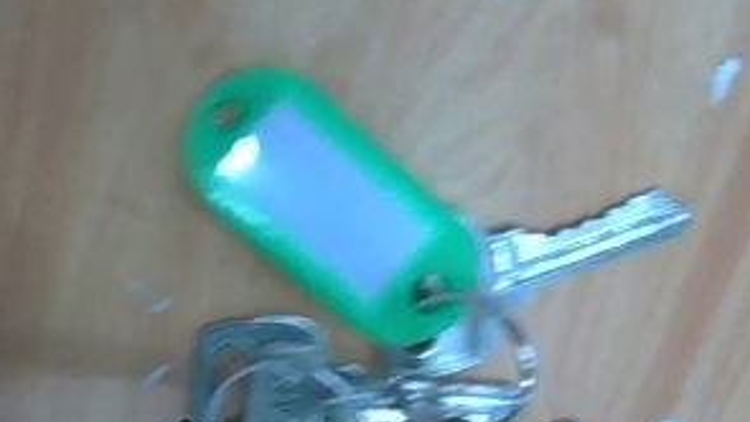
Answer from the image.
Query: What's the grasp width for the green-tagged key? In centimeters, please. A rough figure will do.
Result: 2cm.
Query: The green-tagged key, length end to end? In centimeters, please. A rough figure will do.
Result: 5cm.
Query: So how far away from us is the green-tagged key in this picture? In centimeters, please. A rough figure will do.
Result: 15cm.
